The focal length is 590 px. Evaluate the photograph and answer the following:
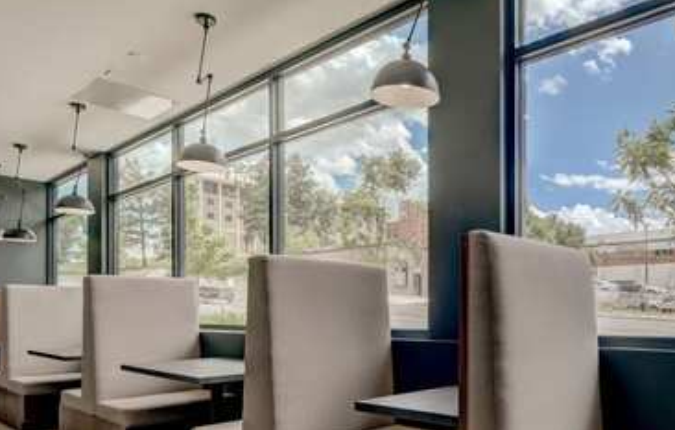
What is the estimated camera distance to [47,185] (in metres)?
9.88

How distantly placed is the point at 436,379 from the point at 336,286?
0.80 meters

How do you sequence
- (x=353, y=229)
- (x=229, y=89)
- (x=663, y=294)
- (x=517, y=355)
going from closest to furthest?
(x=517, y=355)
(x=663, y=294)
(x=353, y=229)
(x=229, y=89)

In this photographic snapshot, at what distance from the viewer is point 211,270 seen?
5988mm

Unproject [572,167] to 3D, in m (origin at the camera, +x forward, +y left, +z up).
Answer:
(3.03, -1.26, 0.26)

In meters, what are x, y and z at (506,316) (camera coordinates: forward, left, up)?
(1.75, -0.52, -0.31)

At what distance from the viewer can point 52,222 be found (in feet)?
32.1

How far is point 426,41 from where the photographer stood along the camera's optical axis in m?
3.85

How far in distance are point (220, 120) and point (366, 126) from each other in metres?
2.11

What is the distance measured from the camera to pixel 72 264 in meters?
9.03

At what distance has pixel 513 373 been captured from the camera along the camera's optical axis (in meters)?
1.72

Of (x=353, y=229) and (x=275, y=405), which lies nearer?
(x=275, y=405)

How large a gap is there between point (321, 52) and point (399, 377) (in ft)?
8.91

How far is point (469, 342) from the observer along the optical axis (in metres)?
1.76

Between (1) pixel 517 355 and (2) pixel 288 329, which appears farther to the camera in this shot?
(2) pixel 288 329

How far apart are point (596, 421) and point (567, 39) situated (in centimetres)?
202

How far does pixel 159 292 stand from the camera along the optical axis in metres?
4.67

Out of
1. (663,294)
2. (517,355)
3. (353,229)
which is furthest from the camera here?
(353,229)

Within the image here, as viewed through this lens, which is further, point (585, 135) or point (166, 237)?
point (166, 237)

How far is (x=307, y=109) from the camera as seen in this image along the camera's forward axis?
4961 millimetres

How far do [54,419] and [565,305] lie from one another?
5.35 metres

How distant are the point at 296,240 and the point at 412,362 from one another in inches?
76.5

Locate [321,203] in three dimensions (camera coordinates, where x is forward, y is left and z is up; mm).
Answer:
(4778, 101, 74)
